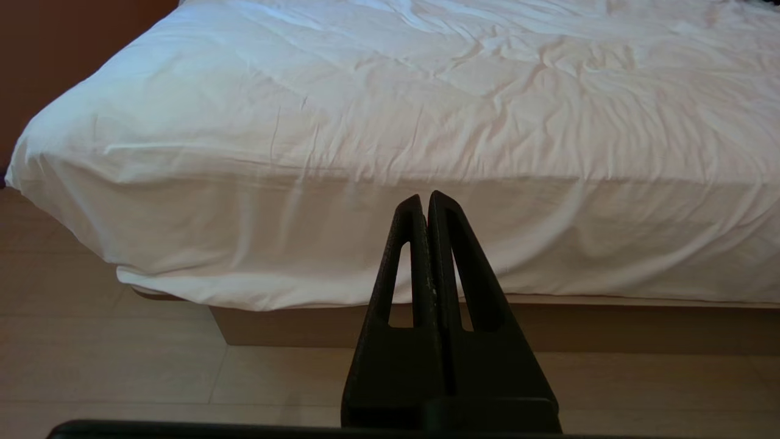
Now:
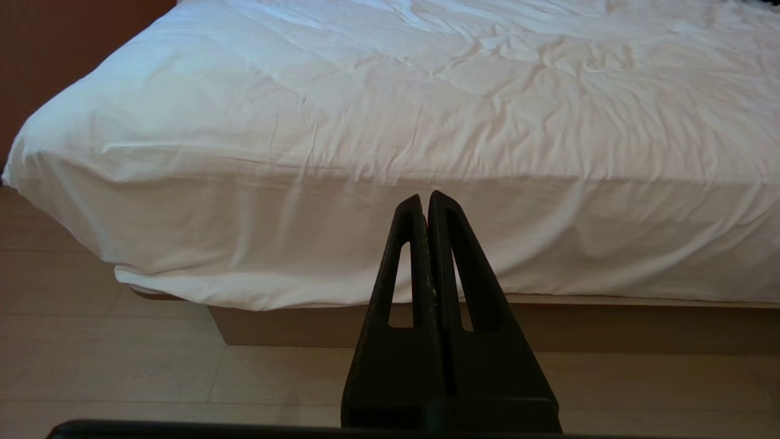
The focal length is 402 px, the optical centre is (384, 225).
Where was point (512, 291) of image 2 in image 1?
[512, 291]
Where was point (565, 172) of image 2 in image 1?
[565, 173]
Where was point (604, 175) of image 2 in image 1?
[604, 176]
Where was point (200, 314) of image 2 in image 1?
[202, 315]
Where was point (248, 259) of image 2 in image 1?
[250, 259]
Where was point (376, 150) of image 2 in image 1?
[376, 150]
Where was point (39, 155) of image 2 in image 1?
[41, 156]
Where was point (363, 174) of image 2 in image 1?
[363, 175]
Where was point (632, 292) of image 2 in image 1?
[632, 292]
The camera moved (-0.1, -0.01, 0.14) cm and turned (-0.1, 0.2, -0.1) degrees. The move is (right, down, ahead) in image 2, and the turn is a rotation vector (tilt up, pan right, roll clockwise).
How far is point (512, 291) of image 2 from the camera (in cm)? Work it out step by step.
Same point in image 1: (512, 291)
Lens distortion: small
Without the rotation = (512, 291) rotated by (0.1, -0.2, 0.1) degrees = (510, 290)
Disparity in x = 510 - 512 = -2 px, too small to triangulate
Estimated depth ≈ 62.9 cm
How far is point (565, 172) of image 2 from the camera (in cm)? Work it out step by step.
Same point in image 1: (565, 173)
Lens distortion: small
Without the rotation = (565, 173) rotated by (0.1, -0.2, 0.1) degrees = (563, 173)
Disparity in x = 563 - 565 = -2 px, too small to triangulate
Estimated depth ≈ 52.4 cm
